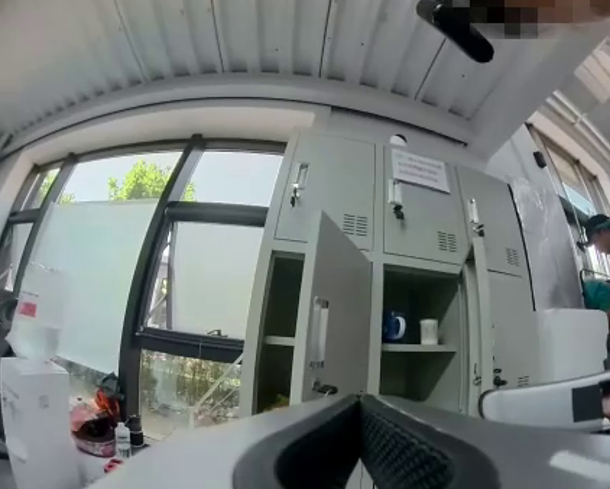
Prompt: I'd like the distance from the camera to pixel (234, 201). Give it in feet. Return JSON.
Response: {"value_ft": 5}

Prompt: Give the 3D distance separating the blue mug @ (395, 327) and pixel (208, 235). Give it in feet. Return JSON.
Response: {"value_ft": 5}

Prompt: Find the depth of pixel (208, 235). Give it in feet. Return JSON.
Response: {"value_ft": 5}

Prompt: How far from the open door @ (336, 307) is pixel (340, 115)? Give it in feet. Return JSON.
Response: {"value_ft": 5}

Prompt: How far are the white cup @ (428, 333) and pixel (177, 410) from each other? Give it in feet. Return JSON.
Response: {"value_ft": 5}

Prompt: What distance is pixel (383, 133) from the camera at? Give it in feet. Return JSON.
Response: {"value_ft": 5}

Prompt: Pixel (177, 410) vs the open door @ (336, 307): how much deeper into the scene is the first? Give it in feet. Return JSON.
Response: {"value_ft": 2}

